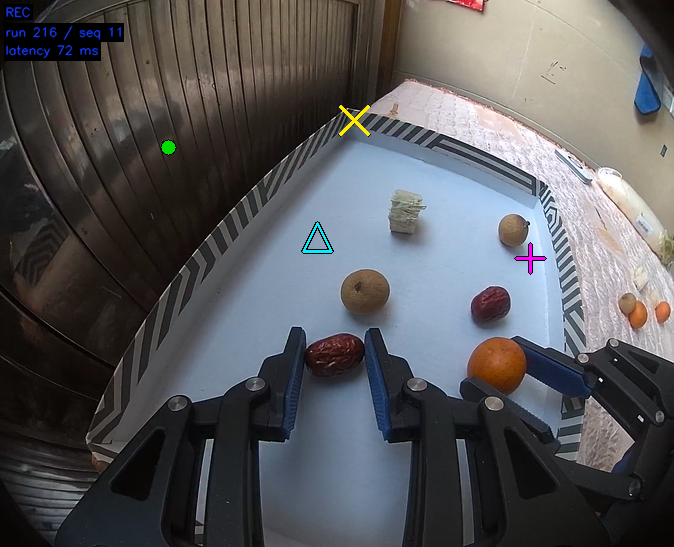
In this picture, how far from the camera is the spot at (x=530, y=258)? Maybe 17.1cm.
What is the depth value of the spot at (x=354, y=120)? The camera is 22.8cm from the spot at (x=354, y=120).
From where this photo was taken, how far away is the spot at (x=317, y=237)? Maybe 16.9cm.
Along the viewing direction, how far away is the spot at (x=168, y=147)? Estimated at 18.4cm.
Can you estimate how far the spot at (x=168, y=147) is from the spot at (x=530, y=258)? My estimate is 33.6cm.
